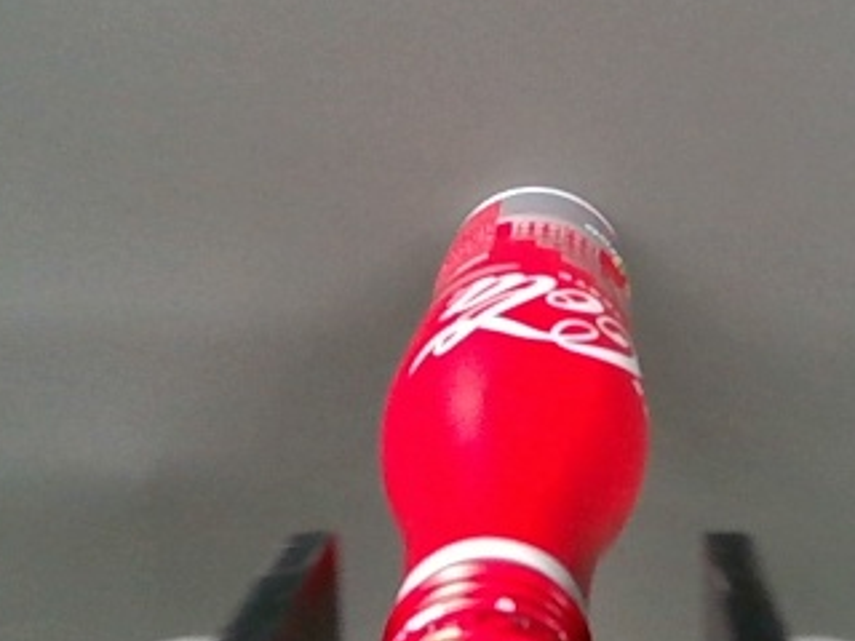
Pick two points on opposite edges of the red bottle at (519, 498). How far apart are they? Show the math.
Real size ≈ 4.3 cm
Edges: (388, 493), (631, 503)
Size in the image = √((631 − 388)² + (503 − 493)²) = 243 px
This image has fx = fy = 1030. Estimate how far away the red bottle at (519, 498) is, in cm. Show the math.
Depth = focal length × real size ÷ size in the image = 1030 × 4.3 ÷ 243 = 18.2 cm
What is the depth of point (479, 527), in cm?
15.5
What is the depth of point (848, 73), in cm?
29.1
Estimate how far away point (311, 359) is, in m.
0.311
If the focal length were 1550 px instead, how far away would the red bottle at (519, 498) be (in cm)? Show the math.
Depth = focal length × real size ÷ size in the image = 1550 × 4.3 ÷ 243 = 27.4 cm
